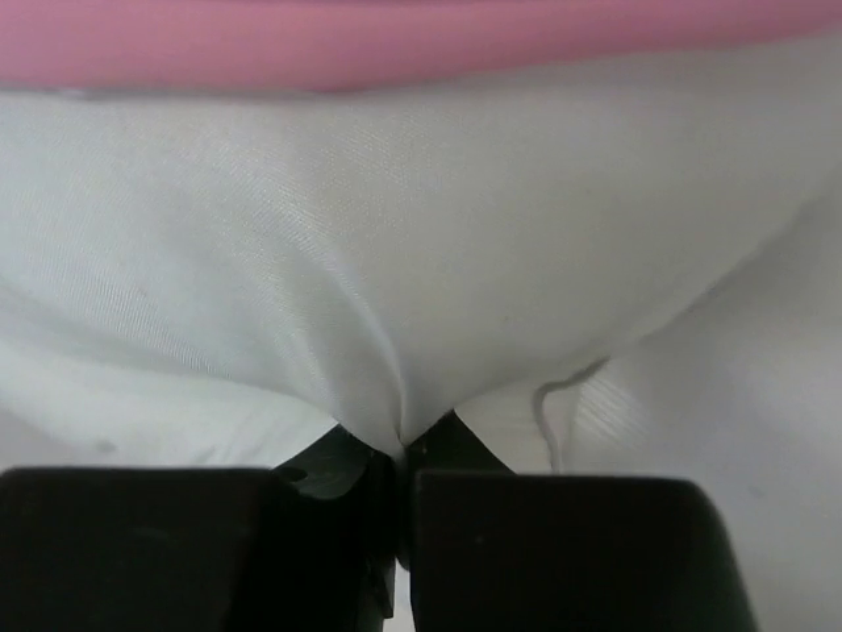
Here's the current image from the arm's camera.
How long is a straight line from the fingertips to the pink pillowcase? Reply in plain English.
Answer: My estimate: 17.2 cm.
